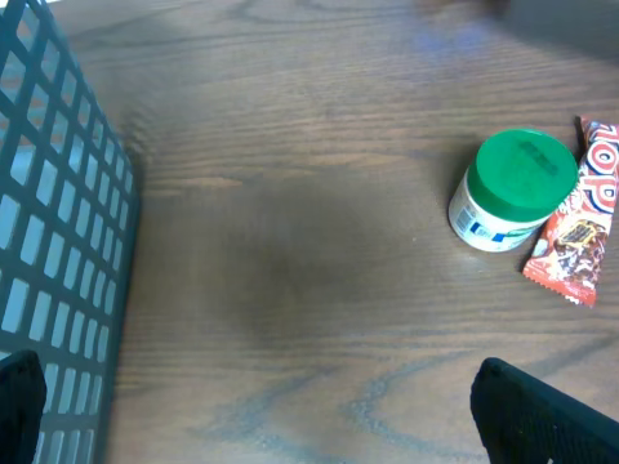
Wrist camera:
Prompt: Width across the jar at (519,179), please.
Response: 6cm

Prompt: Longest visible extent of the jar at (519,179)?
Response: 10cm

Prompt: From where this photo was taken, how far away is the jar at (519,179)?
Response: 29cm

